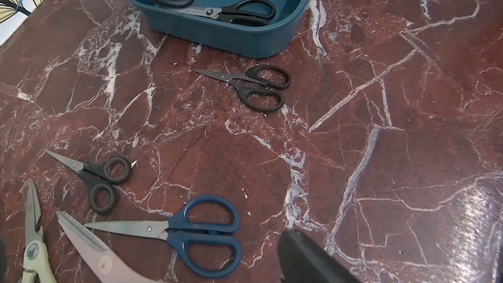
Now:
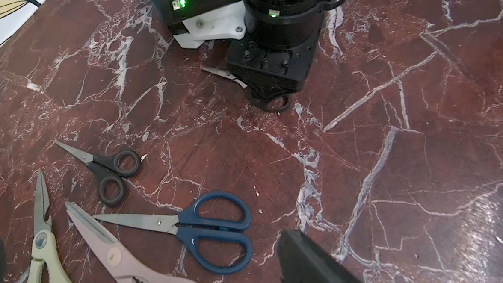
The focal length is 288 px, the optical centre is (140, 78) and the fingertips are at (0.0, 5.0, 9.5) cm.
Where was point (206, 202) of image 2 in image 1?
[196, 206]
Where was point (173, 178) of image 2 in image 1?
[162, 183]
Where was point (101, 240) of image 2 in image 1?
[92, 249]
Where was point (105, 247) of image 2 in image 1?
[96, 256]
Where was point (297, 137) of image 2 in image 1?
[284, 138]
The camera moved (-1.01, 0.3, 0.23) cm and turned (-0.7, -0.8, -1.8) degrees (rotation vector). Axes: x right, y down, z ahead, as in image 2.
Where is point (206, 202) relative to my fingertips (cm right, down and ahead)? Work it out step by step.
Same point in image 1: (196, 206)
Lens distortion: small
Corrected for the turn = (196, 206) rotated by (0.7, 0.8, 1.8) degrees = (196, 204)
Shift in x = 196 − 206 = -10 px
Pixels from centre = 196 − 140 = 56 px
Depth = (focal length × move right − pixels from centre × move ahead) ÷ shift = (288 × (-1.01) − 56 × 0.23) ÷ (-10) = (-290.88 − 12.88) ÷ (-10) = -303.76 ÷ (-10) = 30.4 cm
Right of the camera ≈ 6.9 cm
Down from the camera ≈ 12.2 cm
From the fingertips = (right, down, depth) − fingertips = (6.9, 12.2, 30.4) − (0.0, 5.0, 9.5) = (6.9, 7.2, 20.9) cm
Between the fingers? no
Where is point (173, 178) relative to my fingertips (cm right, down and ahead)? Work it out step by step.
Same point in image 1: (162, 183)
Lens distortion: small, but non-square pixels can throw off triangulation
Estimated depth ≈ 32.4 cm
Right of the camera ≈ 3.6 cm
Down from the camera ≈ 10.5 cm
From the fingertips = (right, down, depth) − fingertips = (3.6, 10.5, 32.4) − (0.0, 5.0, 9.5) = (3.6, 5.5, 22.9) cm
Between the fingers? no
